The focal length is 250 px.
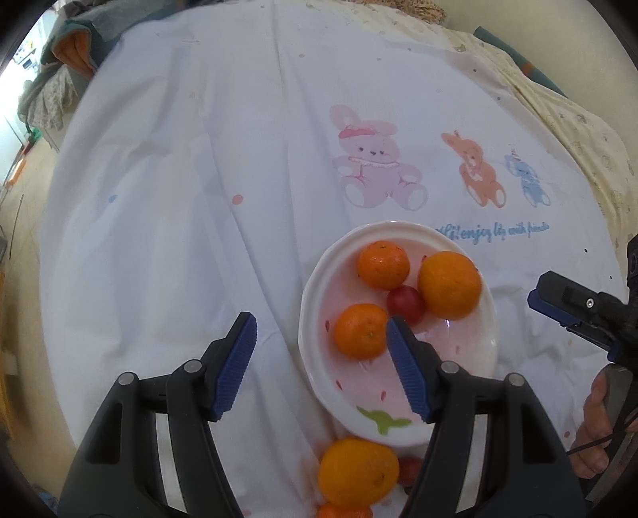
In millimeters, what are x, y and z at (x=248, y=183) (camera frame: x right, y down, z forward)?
(-67, -67, 214)

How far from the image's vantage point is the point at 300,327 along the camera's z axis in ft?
0.542

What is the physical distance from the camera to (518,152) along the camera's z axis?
13.88 inches

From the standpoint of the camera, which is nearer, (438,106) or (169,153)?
(169,153)

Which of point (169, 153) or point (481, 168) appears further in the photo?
point (481, 168)

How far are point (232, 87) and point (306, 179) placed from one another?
178 mm

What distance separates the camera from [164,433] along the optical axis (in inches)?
4.48

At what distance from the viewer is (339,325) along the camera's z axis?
0.174 metres

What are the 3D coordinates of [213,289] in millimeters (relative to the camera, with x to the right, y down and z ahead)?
(-78, 24, 168)

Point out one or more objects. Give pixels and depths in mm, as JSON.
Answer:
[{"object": "red fruit", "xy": [406, 305], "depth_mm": 190}]

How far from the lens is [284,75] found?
0.275 metres

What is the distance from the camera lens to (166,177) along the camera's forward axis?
0.192 metres

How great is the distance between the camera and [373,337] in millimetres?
166

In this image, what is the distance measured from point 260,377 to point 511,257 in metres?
0.317

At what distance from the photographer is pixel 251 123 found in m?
0.239

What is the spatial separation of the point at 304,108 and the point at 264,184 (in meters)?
0.127

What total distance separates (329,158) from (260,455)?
0.282 metres

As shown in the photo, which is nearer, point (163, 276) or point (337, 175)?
point (163, 276)
